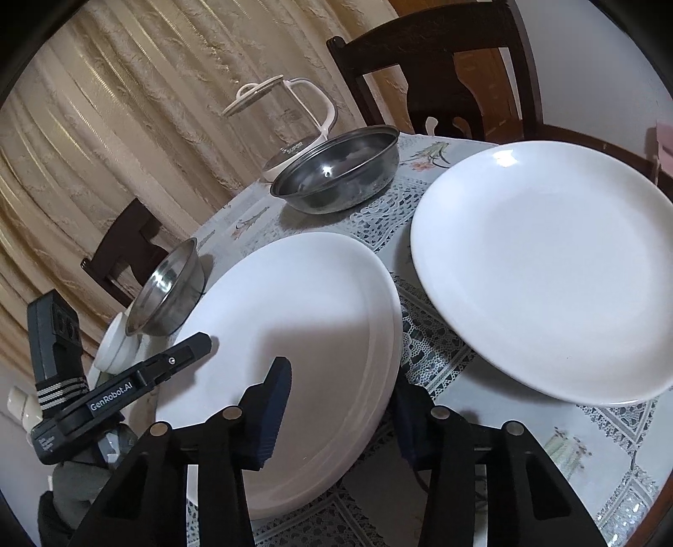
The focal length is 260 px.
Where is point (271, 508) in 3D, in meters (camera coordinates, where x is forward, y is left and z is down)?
(0.082, 0.029, 0.091)

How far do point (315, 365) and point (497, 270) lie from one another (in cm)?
11.8

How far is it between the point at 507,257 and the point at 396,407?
10.6 cm

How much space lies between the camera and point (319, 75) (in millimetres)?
626

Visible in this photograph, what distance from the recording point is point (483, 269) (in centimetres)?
12.8

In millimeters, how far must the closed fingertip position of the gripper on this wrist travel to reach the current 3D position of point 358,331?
24

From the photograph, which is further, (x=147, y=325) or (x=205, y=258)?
(x=205, y=258)

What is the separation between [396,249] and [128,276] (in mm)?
938

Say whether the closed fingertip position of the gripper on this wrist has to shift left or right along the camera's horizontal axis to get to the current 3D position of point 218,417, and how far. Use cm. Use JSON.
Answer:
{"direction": "left", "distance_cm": 4.1}

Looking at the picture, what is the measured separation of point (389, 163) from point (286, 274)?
130 millimetres

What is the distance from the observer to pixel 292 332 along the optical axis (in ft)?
0.578

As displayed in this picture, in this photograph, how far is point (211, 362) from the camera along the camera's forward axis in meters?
0.195

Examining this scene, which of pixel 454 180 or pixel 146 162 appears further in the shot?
pixel 146 162

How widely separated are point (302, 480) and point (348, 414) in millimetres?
38

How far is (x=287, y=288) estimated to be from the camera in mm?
198

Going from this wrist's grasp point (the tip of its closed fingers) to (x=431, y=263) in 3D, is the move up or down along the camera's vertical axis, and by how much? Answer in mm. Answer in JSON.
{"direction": "up", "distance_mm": 53}

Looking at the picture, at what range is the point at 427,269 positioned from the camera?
0.396ft

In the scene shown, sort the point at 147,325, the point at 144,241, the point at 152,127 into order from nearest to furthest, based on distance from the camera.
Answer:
the point at 147,325
the point at 152,127
the point at 144,241

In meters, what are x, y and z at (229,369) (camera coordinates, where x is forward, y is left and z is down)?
(0.186, 0.085, 0.057)

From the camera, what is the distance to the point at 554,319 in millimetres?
93

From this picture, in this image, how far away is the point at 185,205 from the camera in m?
0.595

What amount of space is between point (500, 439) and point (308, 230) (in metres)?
0.244

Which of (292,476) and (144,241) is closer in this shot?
(292,476)

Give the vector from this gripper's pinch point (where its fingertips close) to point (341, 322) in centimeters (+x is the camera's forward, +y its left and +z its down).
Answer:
(2.5, -0.1, -2.2)

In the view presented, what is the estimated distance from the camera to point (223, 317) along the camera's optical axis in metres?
0.214

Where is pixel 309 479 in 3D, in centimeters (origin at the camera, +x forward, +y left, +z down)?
(8.8, 1.2, 7.6)

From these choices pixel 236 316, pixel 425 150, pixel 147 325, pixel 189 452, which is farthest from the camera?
pixel 425 150
